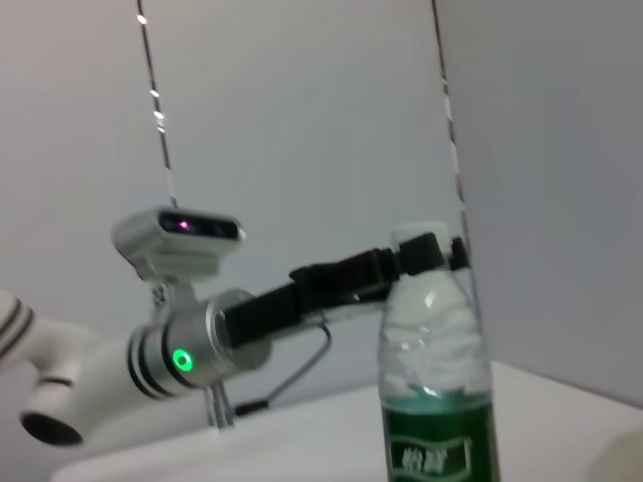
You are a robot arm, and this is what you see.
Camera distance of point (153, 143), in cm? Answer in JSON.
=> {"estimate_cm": 76.6}
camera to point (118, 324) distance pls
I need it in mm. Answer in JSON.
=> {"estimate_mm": 761}
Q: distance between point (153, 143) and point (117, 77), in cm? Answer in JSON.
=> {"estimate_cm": 8.8}
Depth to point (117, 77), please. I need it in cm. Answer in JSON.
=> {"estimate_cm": 75.3}
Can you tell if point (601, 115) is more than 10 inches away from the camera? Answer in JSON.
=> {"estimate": true}
